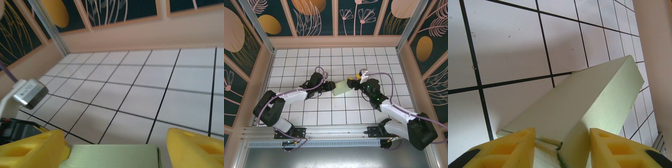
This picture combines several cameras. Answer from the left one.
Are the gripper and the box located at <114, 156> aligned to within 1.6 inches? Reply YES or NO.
NO
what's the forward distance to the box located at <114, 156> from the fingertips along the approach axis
4.7 centimetres
